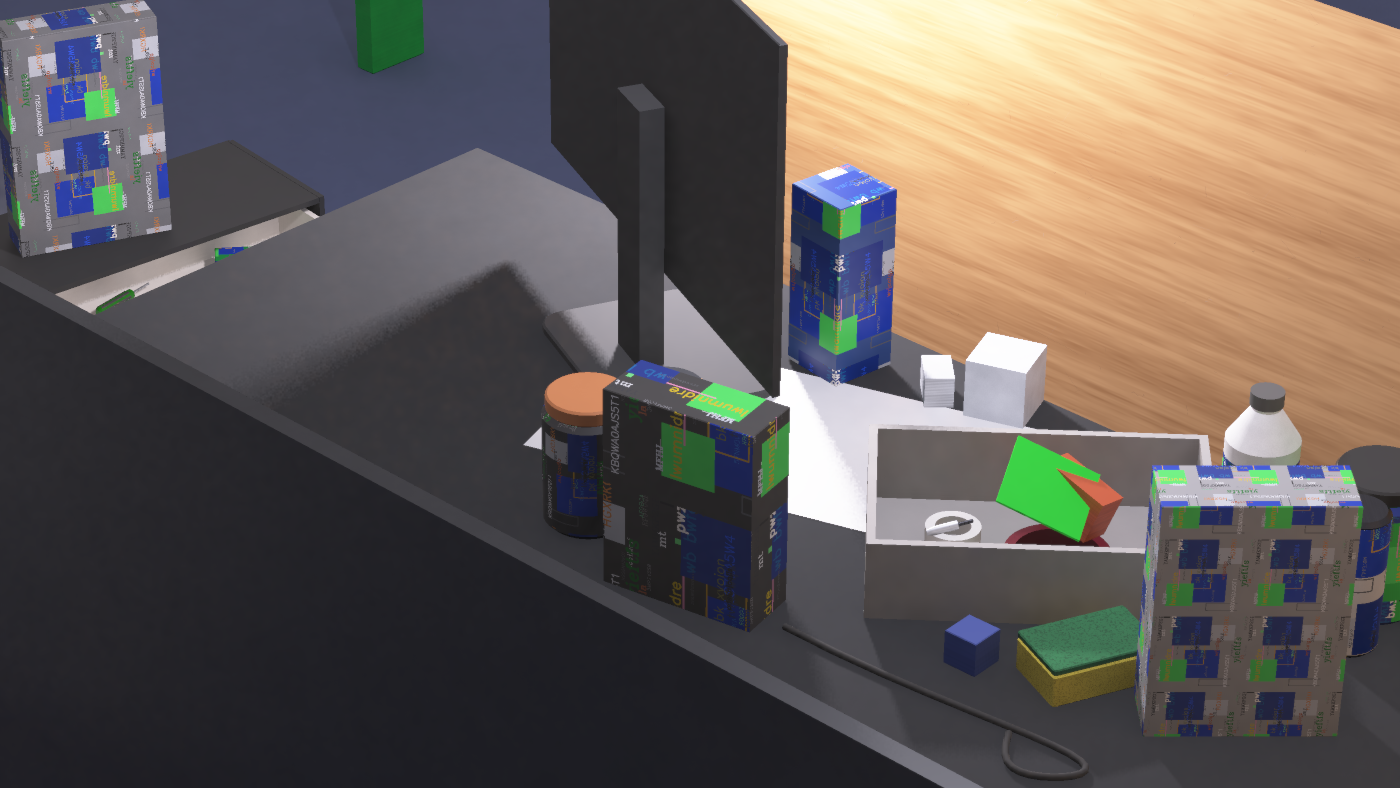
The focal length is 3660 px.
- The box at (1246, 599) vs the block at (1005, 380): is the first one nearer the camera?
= yes
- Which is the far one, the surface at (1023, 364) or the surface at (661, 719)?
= surface at (1023, 364)
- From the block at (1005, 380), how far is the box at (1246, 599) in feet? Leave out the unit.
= 1.7
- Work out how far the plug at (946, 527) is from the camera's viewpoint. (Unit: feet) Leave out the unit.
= 10.5
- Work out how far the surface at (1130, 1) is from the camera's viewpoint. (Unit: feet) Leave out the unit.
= 12.0
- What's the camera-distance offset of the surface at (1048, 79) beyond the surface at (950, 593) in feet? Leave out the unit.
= 2.2
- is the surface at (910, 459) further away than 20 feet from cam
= no
